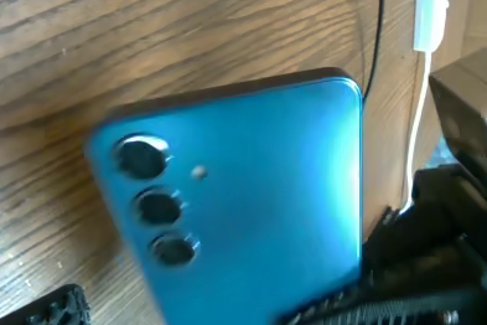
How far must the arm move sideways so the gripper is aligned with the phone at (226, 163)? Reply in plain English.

I'd say 15 mm to the left.

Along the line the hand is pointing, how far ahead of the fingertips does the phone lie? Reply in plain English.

Looks like 30 mm.

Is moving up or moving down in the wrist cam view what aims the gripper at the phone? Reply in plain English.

Up from the camera's view.

